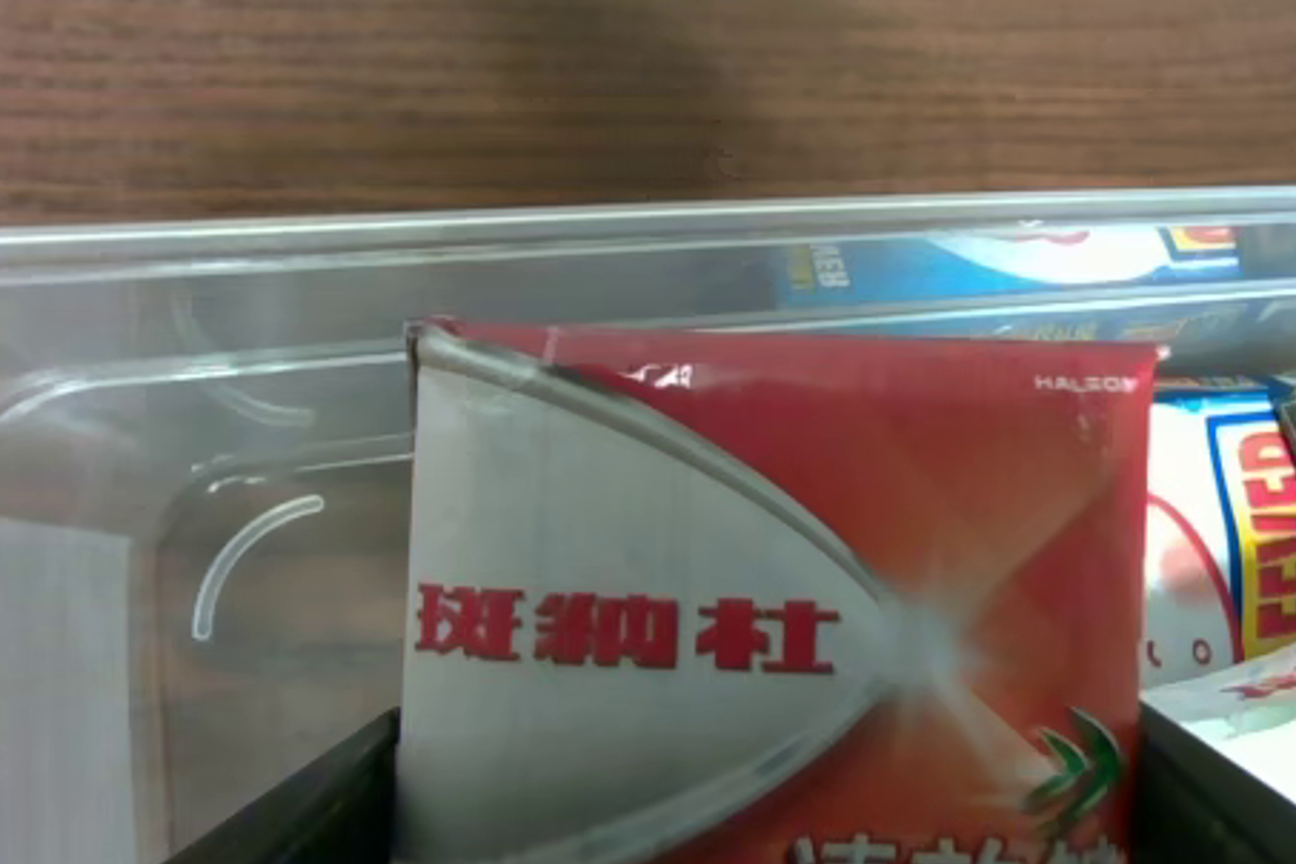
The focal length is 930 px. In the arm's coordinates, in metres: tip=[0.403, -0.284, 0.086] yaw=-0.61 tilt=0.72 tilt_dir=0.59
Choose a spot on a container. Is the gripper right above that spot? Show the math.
Container: at (1, 533)
Spot straight below the gripper: (738, 750)
Gap right in the image ~ -0.104 m
Gap up in the image ~ 0.026 m
Image right, in the arm's axes = (cos(yaw), sin(yaw)) = (cos(-0.61), sin(-0.61)) = (0.820, -0.573)
Image up, in the arm's axes = (-sin(yaw), cos(yaw)) = (0.573, 0.820)
Move = gap right * image right + gap up * image up = -0.104 * (0.820, -0.573) + 0.026 * (0.573, 0.820) = (-0.070, 0.081) m
Target = tip + move = (0.403, -0.284) + (-0.070, 0.081) = (0.333, -0.203) m
Length of the move = sqrt((-0.070)**2 + 0.081**2) = 0.107 m
Lined up (within 0.02 m)? 0.107 >= 0.02, so no
